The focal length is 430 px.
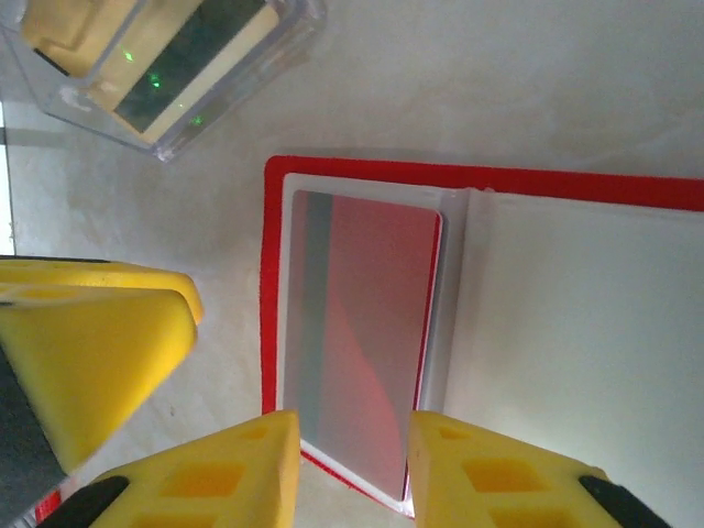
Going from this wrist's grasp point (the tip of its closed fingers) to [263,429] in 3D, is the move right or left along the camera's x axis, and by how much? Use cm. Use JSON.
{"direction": "left", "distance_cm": 1.7}

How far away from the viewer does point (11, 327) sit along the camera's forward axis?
77 mm

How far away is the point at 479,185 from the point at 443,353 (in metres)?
0.044

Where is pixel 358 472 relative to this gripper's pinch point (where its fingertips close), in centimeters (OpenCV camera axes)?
(0.1, 2.9, 4.3)

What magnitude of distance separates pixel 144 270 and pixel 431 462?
10.2 cm

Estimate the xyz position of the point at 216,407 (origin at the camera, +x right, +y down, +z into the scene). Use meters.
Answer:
(-0.063, 0.064, 0.198)

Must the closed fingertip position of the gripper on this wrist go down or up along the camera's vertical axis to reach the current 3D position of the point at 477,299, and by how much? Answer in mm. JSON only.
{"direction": "up", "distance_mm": 28}

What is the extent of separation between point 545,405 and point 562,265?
0.108 ft

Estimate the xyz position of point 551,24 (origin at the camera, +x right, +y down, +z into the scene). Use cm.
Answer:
(4.4, -5.4, 9.5)

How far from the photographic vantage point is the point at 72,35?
14.9 cm

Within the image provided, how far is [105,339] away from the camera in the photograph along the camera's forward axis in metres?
0.090

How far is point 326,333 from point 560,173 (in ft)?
0.265

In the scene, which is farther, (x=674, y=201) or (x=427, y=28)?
(x=427, y=28)

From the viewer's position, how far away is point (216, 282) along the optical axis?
185mm

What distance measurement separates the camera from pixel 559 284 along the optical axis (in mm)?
95

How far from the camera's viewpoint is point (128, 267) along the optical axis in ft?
0.435

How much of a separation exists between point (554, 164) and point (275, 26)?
94mm

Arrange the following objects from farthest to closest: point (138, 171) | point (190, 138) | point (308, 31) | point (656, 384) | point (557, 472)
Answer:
1. point (138, 171)
2. point (190, 138)
3. point (308, 31)
4. point (656, 384)
5. point (557, 472)

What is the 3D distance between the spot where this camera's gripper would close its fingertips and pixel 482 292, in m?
0.045

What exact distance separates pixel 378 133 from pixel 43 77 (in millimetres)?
132

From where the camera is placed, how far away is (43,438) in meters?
0.082

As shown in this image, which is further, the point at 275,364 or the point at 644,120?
the point at 275,364

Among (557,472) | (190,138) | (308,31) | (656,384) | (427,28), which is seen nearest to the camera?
(557,472)

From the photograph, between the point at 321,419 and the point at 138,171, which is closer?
the point at 321,419

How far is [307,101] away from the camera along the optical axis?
141mm

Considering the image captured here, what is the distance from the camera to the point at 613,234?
8.8 cm

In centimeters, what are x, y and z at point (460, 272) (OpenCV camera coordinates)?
(2.7, 0.1, 10.8)
